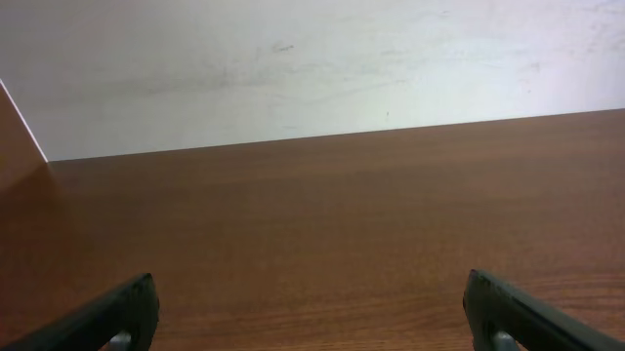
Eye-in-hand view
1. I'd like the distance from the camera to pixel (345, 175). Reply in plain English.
It's about 492 millimeters away.
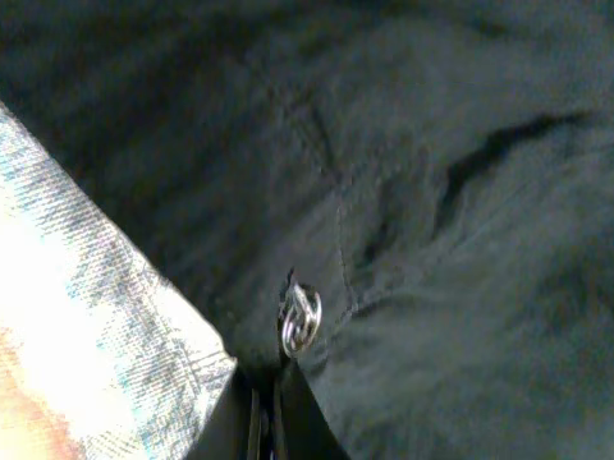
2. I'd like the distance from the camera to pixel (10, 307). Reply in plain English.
It's about 123 millimeters away.
